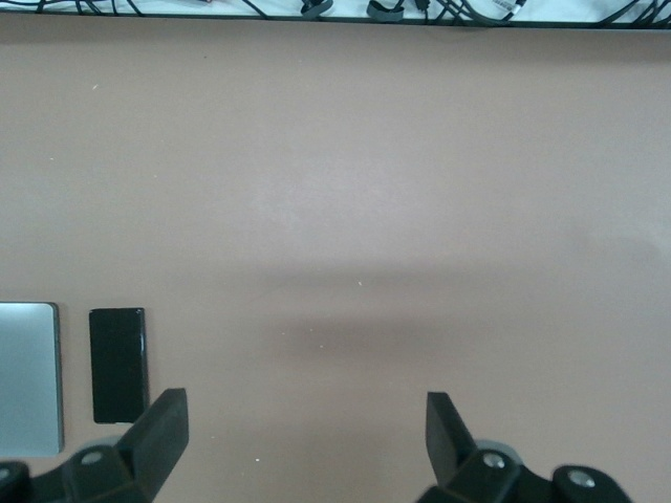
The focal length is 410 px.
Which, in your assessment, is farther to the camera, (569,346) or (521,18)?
(569,346)

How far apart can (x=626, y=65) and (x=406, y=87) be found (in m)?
0.288

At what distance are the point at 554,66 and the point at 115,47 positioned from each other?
571 mm

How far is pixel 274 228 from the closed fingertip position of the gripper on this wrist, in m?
0.391

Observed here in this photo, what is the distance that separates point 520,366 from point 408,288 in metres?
0.188

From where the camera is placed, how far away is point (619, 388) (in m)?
0.550

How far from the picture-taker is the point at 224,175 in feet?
1.748

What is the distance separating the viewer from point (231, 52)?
1.715 feet

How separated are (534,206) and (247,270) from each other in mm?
389

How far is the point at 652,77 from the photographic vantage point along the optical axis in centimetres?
52.4

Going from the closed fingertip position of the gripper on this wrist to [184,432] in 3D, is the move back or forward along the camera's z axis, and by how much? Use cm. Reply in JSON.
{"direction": "back", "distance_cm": 1.8}

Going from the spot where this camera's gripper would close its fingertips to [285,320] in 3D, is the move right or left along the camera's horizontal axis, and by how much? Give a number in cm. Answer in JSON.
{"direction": "left", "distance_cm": 5.9}

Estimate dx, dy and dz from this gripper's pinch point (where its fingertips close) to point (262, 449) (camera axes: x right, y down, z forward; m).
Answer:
(-0.093, 0.210, 0.391)

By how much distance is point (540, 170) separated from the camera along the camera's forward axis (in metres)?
0.532

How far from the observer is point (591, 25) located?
51.7 centimetres

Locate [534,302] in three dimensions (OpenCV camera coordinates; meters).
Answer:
(0.263, 0.066, 0.543)

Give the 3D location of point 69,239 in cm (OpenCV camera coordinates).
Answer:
(-35.9, -1.8, 53.8)

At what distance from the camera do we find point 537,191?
1.751 ft

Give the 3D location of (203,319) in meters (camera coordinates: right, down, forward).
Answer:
(-0.180, 0.089, 0.544)

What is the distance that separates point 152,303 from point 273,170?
24.1 centimetres

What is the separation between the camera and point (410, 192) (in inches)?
21.01

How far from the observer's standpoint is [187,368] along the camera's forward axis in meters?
0.548

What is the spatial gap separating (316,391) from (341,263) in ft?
0.583
